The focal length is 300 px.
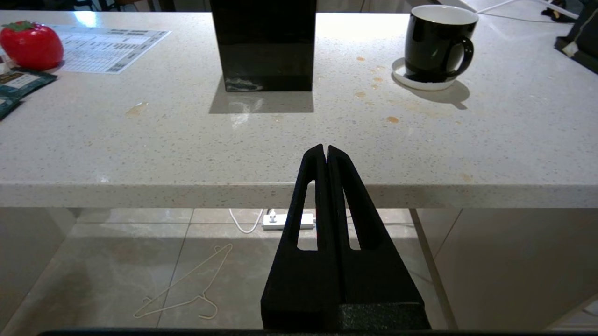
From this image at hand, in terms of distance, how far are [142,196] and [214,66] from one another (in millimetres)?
297

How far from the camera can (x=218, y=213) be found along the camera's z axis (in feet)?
4.57

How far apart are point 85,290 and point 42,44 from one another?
99.7 cm

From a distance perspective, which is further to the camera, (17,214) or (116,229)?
(116,229)

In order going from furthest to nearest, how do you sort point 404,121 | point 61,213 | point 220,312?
point 61,213
point 220,312
point 404,121

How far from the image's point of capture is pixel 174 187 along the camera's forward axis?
32.7 centimetres

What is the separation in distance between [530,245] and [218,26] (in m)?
0.76

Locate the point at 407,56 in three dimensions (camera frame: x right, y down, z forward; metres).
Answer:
(0.168, -0.183, 0.478)

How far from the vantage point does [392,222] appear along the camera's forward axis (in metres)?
1.36

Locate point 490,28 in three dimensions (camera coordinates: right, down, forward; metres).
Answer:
(0.437, -0.332, 0.694)

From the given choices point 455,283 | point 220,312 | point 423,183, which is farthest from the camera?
point 220,312

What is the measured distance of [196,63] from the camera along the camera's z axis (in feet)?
1.80

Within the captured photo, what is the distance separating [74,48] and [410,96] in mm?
642

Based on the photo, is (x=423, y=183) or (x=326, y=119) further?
(x=326, y=119)

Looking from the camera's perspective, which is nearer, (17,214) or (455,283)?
(455,283)

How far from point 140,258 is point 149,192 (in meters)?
1.07

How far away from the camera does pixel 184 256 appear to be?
1238mm

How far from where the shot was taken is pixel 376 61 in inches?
22.02

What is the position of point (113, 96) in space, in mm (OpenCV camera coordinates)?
(-282, -115, 459)

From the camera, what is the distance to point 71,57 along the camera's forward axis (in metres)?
0.56

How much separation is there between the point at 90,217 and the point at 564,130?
5.432 feet

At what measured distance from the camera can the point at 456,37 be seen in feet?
1.37

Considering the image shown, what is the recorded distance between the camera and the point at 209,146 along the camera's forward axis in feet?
1.22
